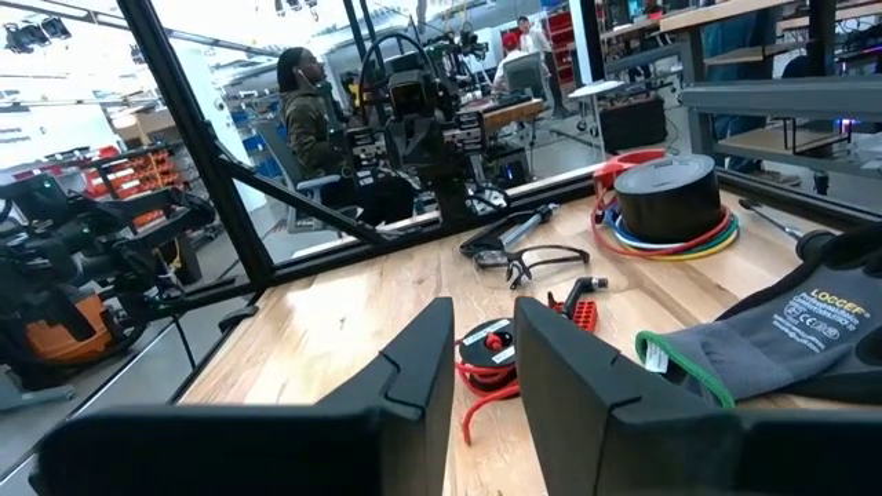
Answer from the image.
Q1. How far should the hand move laterally to line up with the black spool seen at (666, 190)? A rough figure will do.
A1. The lateral shift required before the jaws line up with the black spool seen at (666, 190) is 23cm to the right.

Q2. How far should I advance the hand so its fingertips are level with the black spool seen at (666, 190)? A rough figure will do.
A2. Counting only the direction the gripper points, the black spool seen at (666, 190) is ahead of the jaw tips by 37cm.

